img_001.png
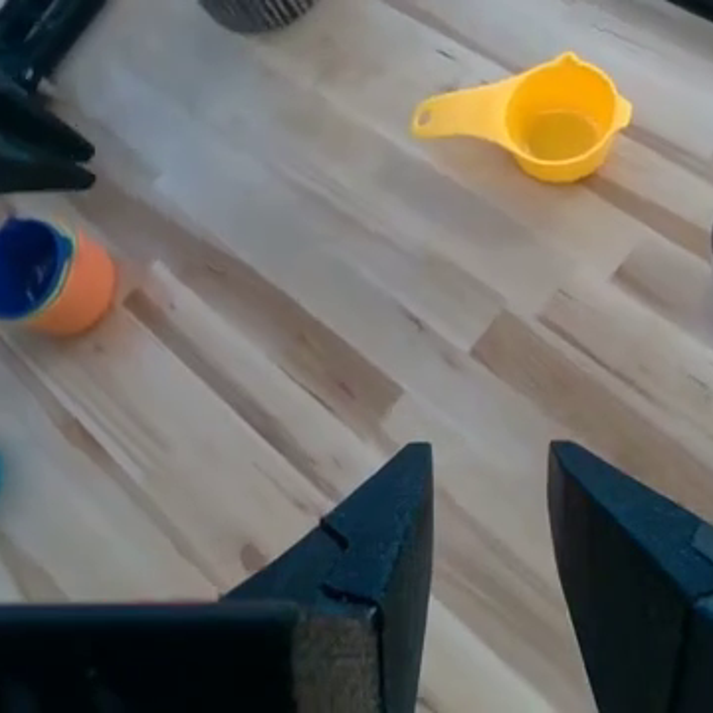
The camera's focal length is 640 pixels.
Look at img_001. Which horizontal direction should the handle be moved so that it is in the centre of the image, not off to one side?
left

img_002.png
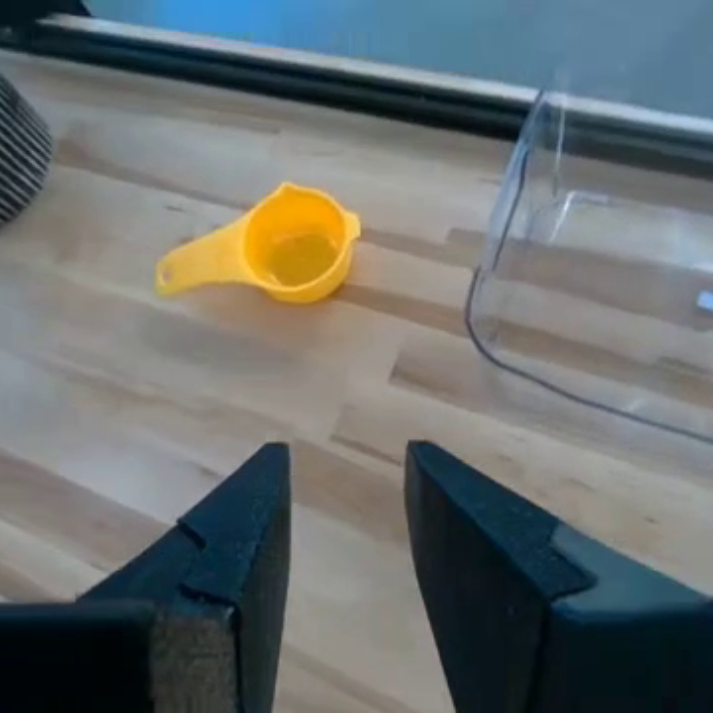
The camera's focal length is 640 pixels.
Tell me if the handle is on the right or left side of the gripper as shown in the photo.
left

